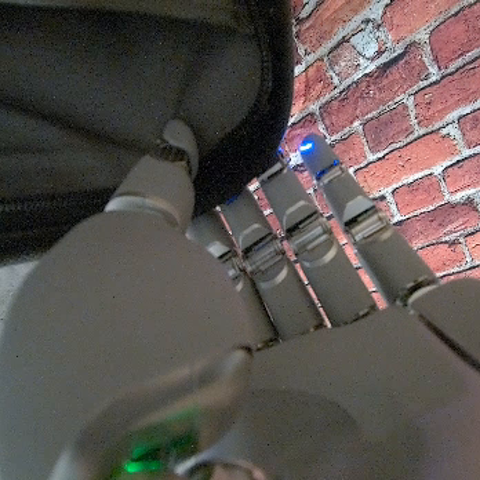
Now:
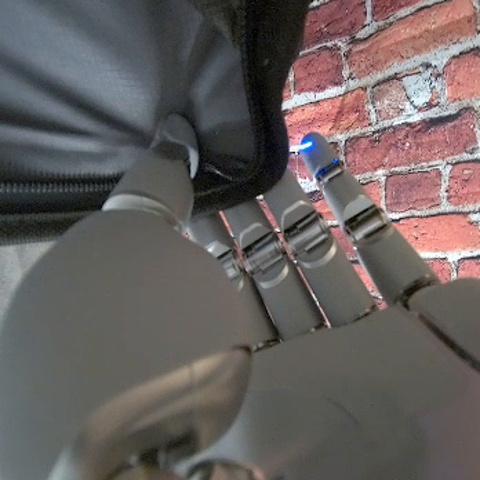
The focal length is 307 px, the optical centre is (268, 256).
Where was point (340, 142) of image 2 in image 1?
[315, 111]
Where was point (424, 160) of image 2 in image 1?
[389, 100]
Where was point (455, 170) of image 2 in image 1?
[417, 98]
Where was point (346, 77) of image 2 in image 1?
[303, 55]
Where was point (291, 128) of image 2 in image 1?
hidden
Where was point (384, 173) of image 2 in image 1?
[359, 123]
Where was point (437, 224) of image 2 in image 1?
[416, 147]
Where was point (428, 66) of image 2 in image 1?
[368, 21]
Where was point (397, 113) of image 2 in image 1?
[355, 70]
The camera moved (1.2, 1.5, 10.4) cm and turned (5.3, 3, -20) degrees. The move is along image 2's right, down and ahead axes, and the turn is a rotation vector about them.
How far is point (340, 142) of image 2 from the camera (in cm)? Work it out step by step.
Match in image 1: (315, 111)
Lens distortion: small, but non-square pixels can throw off triangulation
Estimated depth: about 53.0 cm
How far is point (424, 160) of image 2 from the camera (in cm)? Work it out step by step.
Match in image 1: (389, 100)
Lens distortion: small, but non-square pixels can throw off triangulation
Estimated depth: about 47.9 cm
